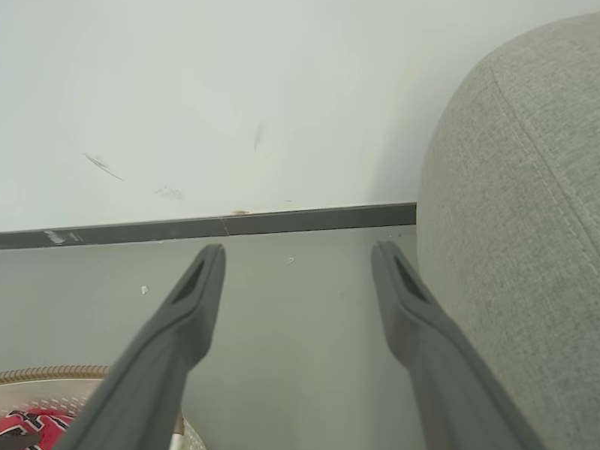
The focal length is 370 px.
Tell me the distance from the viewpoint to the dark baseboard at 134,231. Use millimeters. 675
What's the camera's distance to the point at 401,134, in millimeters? 482
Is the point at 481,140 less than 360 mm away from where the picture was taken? yes
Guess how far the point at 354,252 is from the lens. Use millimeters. 588
